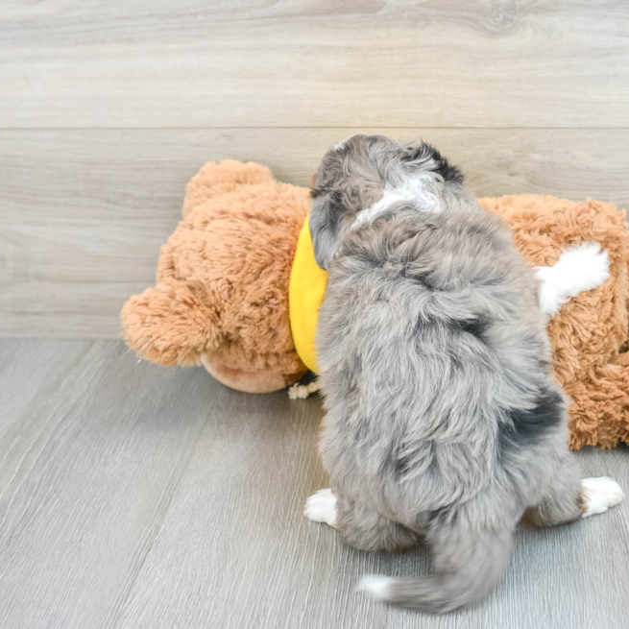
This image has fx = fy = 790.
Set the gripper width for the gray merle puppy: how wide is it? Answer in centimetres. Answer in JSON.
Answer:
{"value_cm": 13.5}
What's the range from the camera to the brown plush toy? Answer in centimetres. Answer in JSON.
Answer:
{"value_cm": 57.6}
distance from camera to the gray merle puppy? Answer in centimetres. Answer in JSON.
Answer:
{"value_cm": 45.1}
